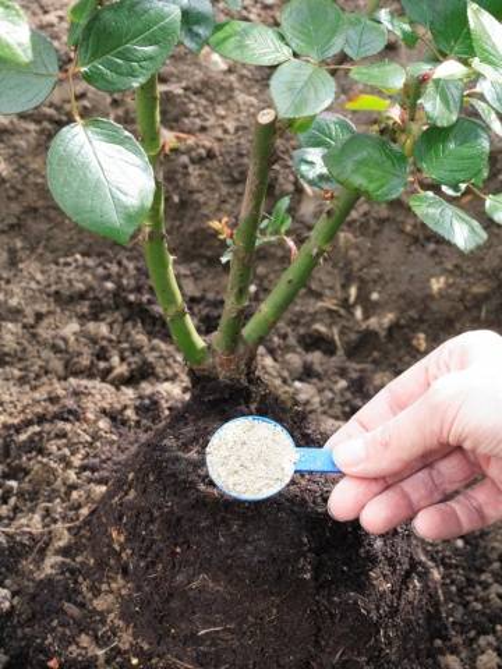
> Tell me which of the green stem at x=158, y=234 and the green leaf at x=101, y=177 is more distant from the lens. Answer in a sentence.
In this photo, of the green stem at x=158, y=234 and the green leaf at x=101, y=177, the more distant one is the green stem.
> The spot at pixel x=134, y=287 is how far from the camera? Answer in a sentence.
Measured from the camera, the spot at pixel x=134, y=287 is 99.0 centimeters away.
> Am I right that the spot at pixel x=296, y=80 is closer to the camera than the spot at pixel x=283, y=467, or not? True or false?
true
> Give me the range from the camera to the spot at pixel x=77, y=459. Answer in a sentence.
Relative to the camera, the spot at pixel x=77, y=459 sits at a depth of 88.0 centimeters.
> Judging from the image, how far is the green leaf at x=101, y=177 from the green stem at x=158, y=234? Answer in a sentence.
The green leaf at x=101, y=177 and the green stem at x=158, y=234 sit about 16.7 centimeters from each other.
